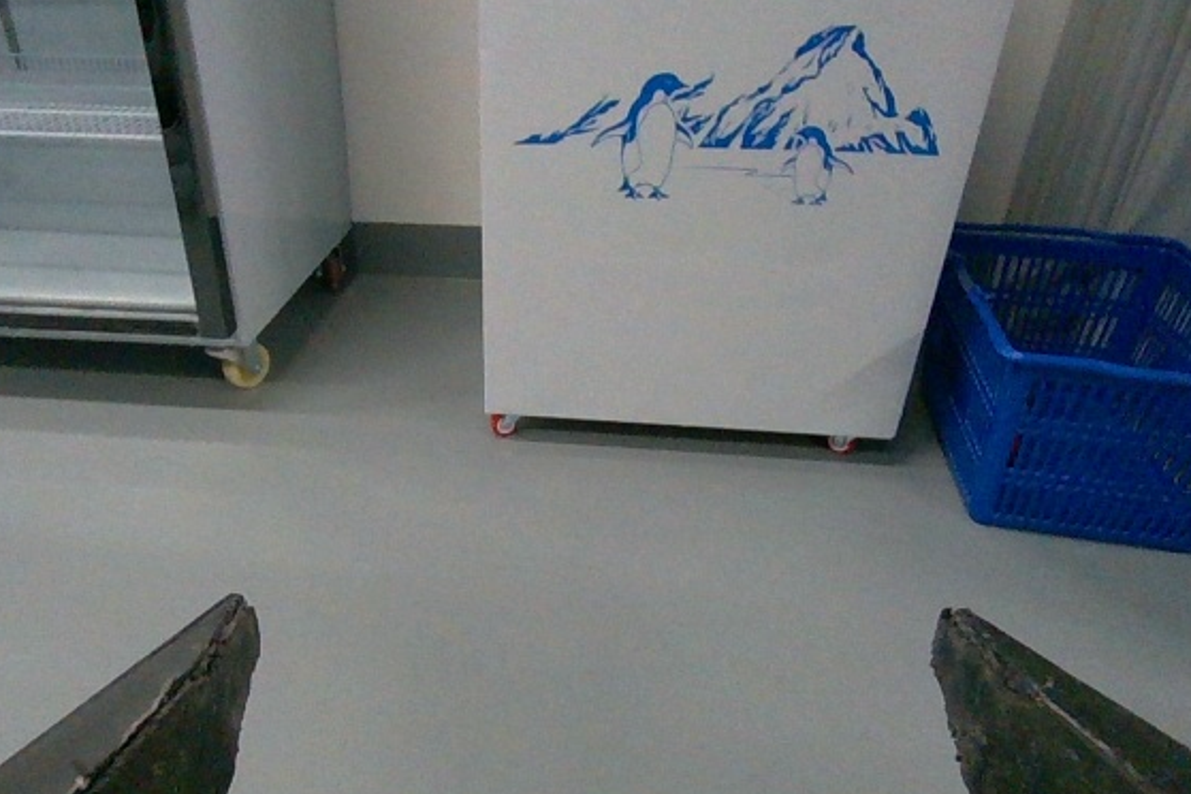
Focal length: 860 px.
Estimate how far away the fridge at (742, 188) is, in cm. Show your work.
True size ≈ 46.8 cm
Opposite edges: (483, 188), (961, 188)
Apparent size = 961 - 483 = 478 px
Depth = focal length · true size / apparent size = 860 · 46.8 / 478 = 84.2 cm
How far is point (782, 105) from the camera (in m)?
0.798
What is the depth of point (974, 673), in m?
0.092
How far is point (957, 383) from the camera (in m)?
0.957
